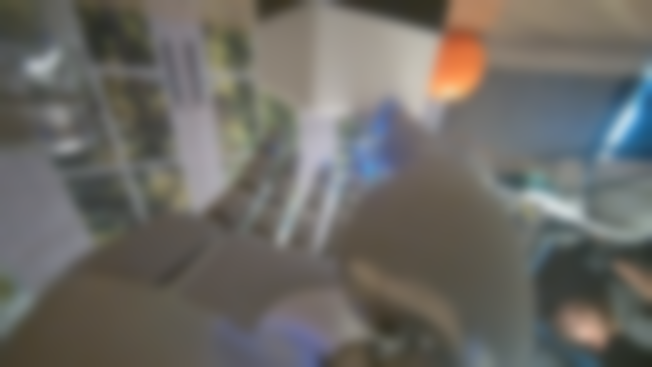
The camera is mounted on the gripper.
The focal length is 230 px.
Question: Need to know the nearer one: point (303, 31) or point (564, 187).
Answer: point (303, 31)

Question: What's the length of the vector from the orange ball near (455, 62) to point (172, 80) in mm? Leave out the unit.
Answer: 582

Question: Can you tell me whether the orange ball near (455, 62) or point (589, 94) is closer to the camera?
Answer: orange ball near (455, 62)

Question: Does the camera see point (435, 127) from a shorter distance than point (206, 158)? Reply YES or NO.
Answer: NO.

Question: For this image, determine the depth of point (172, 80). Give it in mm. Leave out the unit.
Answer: 527

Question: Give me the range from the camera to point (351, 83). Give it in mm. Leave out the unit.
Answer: 163

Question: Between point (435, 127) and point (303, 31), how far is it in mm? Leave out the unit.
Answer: 965

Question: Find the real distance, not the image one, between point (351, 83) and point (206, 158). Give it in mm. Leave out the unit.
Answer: 588

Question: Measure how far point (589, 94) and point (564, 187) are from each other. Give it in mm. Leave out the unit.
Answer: 1517

